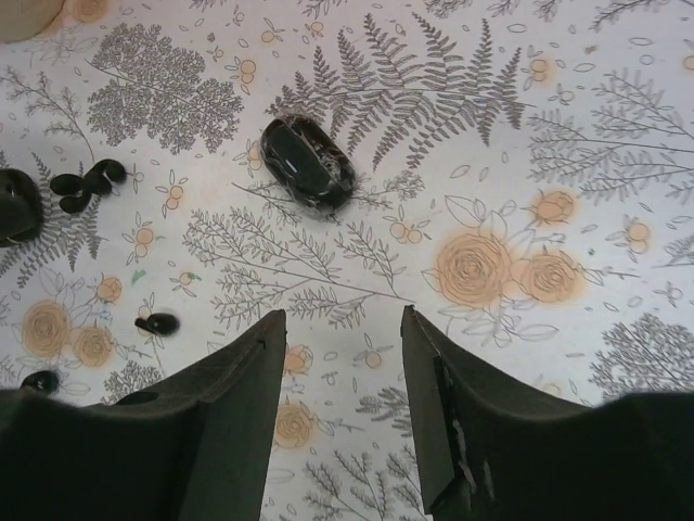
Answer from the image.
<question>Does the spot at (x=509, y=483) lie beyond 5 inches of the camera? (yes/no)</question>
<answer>no</answer>
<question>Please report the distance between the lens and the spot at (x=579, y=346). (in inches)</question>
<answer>9.0 inches</answer>
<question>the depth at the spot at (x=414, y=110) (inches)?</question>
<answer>10.1 inches</answer>
